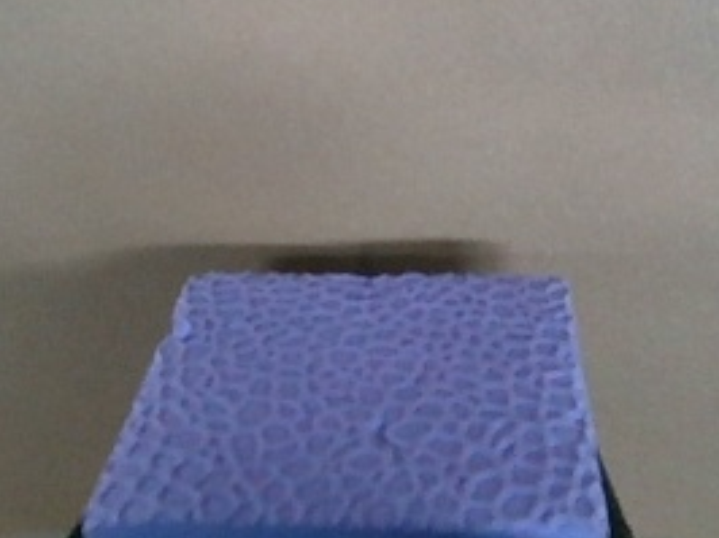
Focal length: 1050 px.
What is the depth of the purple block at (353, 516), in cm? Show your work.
Real size ≈ 5.8 cm
Opposite edges: (87, 516), (606, 516)
Size in the image = 606 - 87 = 519 px
Depth = focal length × real size / size in the image = 1050 × 5.8 / 519 = 11.7 cm
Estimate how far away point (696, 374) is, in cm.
19.4
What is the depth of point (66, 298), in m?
0.180
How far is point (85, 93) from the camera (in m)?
0.170
